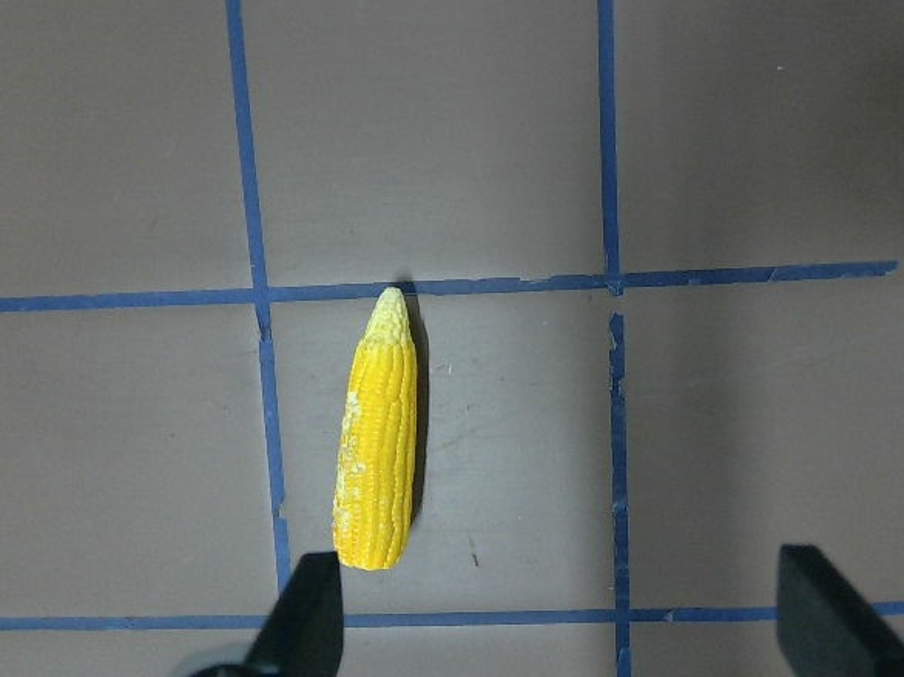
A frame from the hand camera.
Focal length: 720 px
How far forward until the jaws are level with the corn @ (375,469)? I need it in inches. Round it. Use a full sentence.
The axial distance from the jaws to the corn @ (375,469) is 11 inches.

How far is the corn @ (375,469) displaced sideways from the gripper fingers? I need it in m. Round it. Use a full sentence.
To line the gripper up with the corn @ (375,469), it needs to move 0.09 meters left.

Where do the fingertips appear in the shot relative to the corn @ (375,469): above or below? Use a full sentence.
In the shot, the fingertips are below the corn @ (375,469).

